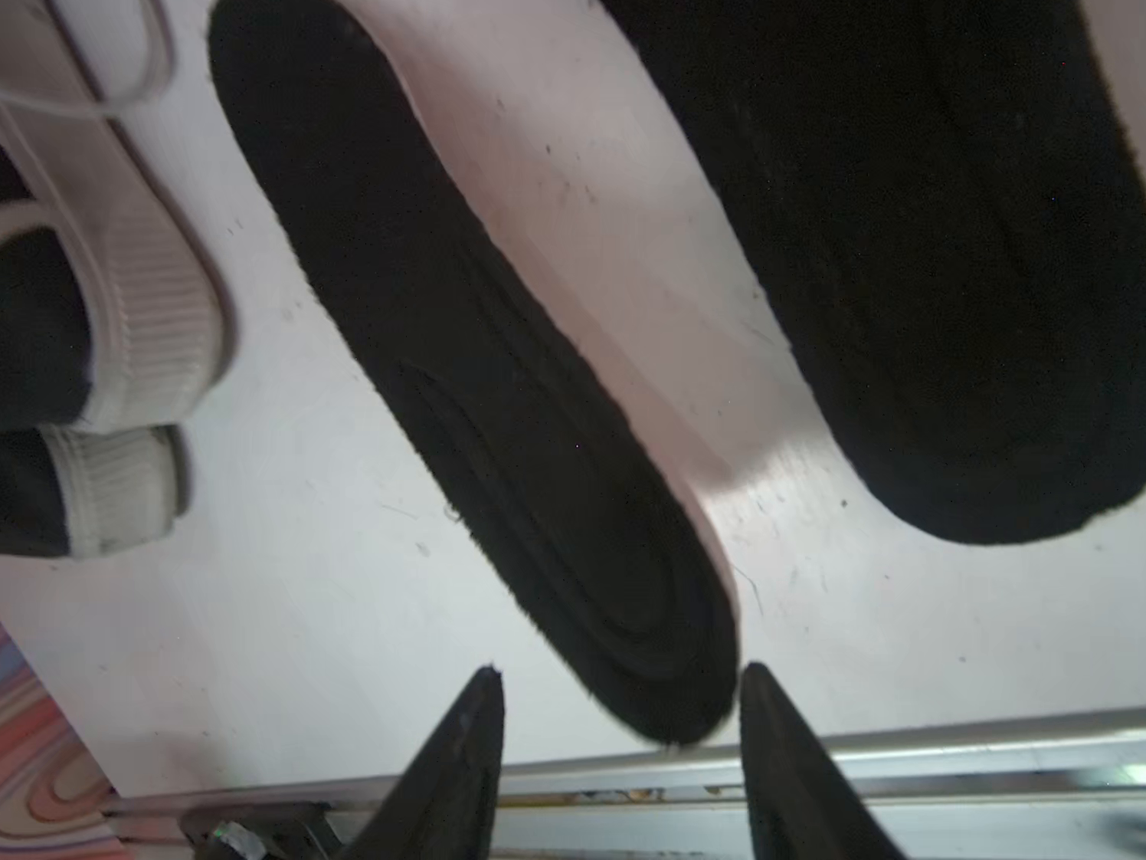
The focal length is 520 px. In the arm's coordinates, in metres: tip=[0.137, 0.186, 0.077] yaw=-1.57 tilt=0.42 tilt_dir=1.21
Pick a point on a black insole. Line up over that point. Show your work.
Black insole: pixel (503, 408)
Going straight down, the gripper lands at: (718, 507)
Gap right in the picture ~ -0.064 m
Gap up in the picture ~ 0.026 m
Picture right, in the arm's axes = (cos(yaw), sin(yaw)) = (cos(-1.57), sin(-1.57)) = (0.001, -1.000)
Picture up, in the arm's axes = (-sin(yaw), cos(yaw)) = (1.000, 0.001)
Move = gap right * picture right + gap up * picture up = -0.064 * (0.001, -1.000) + 0.026 * (1.000, 0.001) = (0.026, 0.064) m
Target = tip + move = (0.137, 0.186) + (0.026, 0.064) = (0.163, 0.250) m
Length of the move = sqrt(0.026**2 + 0.064**2) = 0.069 m
Lined up before moving (within 0.02 m)? 0.069 >= 0.02, so no
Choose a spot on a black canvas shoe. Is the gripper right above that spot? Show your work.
Black canvas shoe: pixel (48, 490)
Going straight down, the gripper lands at: (718, 507)
Gap right in the picture ~ -0.269 m
Gap up in the picture ~ -0.025 m (measured parallel to the ground, though from here the point appears above the landing spot)
Picture right, in the arm's axes = (cos(yaw), sin(yaw)) = (cos(-1.57), sin(-1.57)) = (0.001, -1.000)
Picture up, in the arm's axes = (-sin(yaw), cos(yaw)) = (1.000, 0.001)
Move = gap right * picture right + gap up * picture up = -0.269 * (0.001, -1.000) + (-0.025) * (1.000, 0.001) = (-0.025, 0.269) m
Target = tip + move = (0.137, 0.186) + (-0.025, 0.269) = (0.112, 0.455) m
Length of the move = sqrt((-0.025)**2 + 0.269**2) = 0.270 m
Lined up (within 0.02 m)? 0.270 >= 0.02, so no
